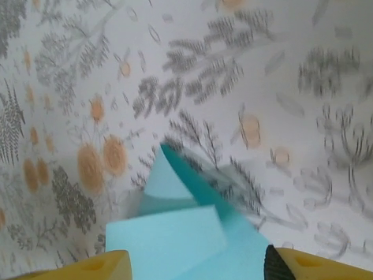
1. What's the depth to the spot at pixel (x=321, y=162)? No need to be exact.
The spot at pixel (x=321, y=162) sits about 12 cm away.
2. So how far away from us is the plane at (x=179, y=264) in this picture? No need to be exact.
Its depth is about 18 cm.
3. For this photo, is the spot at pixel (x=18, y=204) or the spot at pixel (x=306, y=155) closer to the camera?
The spot at pixel (x=306, y=155) is nearer the lens.
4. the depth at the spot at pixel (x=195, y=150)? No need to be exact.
Roughly 17 cm from the viewpoint.
